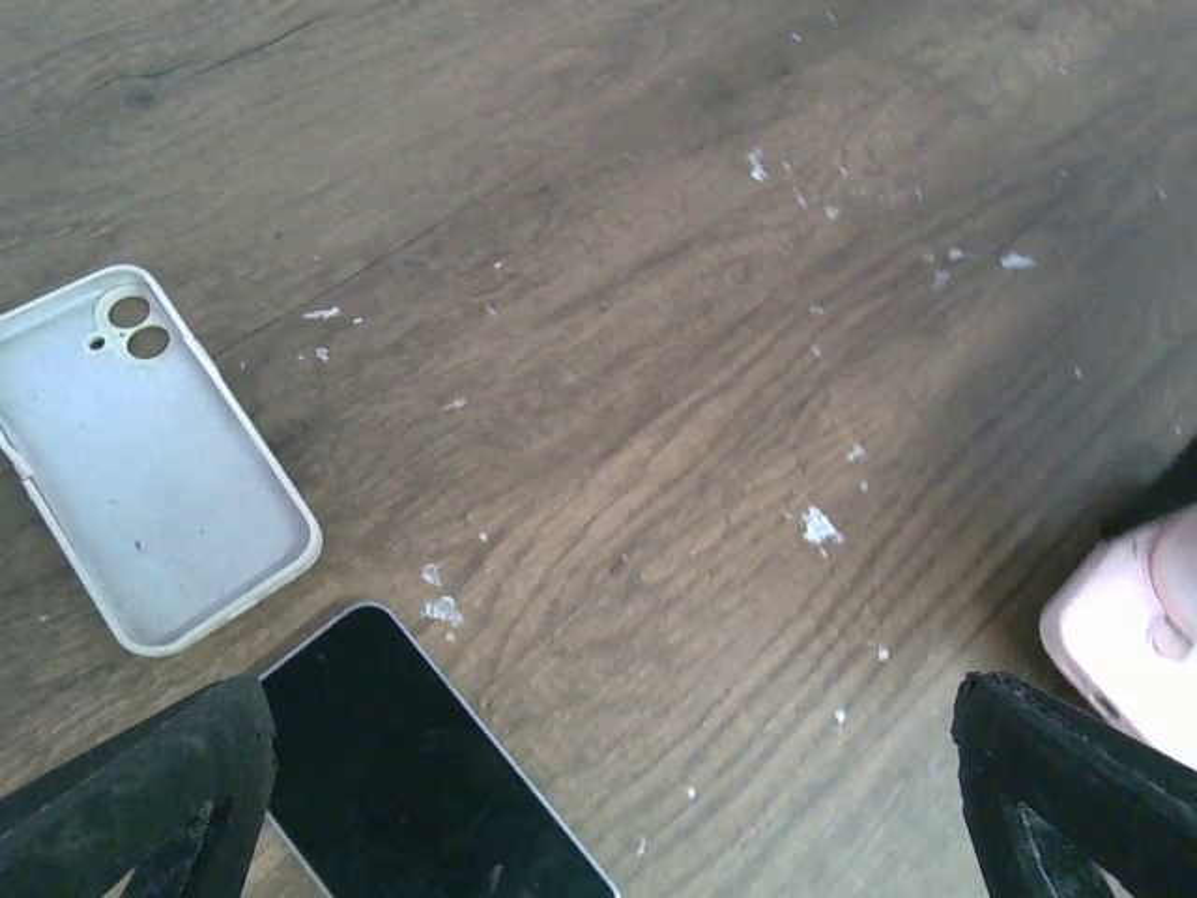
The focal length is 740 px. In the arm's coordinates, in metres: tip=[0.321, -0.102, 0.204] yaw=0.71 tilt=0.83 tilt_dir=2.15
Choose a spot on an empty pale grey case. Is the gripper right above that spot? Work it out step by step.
Empty pale grey case: pixel (159, 470)
Going straight down, the gripper lands at: (539, 742)
Error right in the image ≈ -0.150 m
Error up in the image ≈ 0.097 m
Image right, in the arm's axes = (cos(yaw), sin(yaw)) = (cos(0.71), sin(0.71)) = (0.758, 0.652)
Image up, in the arm's axes = (-sin(yaw), cos(yaw)) = (-0.652, 0.758)
Move = error right × image right + error up × image up = -0.150 × (0.758, 0.652) + 0.097 × (-0.652, 0.758) = (-0.177, -0.024) m
Target = tip + move = (0.321, -0.102) + (-0.177, -0.024) = (0.144, -0.126) m
Length of the move = √((-0.177)² + (-0.024)²) = 0.179 m
Lined up (within 0.02 m)? 0.179 ≥ 0.02, so no
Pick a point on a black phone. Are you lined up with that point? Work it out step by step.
Black phone: pixel (421, 775)
Going straight down, the gripper lands at: (539, 742)
Error right in the image ≈ -0.041 m
Error up in the image ≈ -0.011 m
Image right, in the arm's axes = (cos(yaw), sin(yaw)) = (cos(0.71), sin(0.71)) = (0.758, 0.652)
Image up, in the arm's axes = (-sin(yaw), cos(yaw)) = (-0.652, 0.758)
Move = error right × image right + error up × image up = -0.041 × (0.758, 0.652) + (-0.011) × (-0.652, 0.758) = (-0.024, -0.035) m
Target = tip + move = (0.321, -0.102) + (-0.024, -0.035) = (0.297, -0.137) m
Length of the move = √((-0.024)² + (-0.035)²) = 0.042 m
Lined up (within 0.02 m)? 0.042 ≥ 0.02, so no
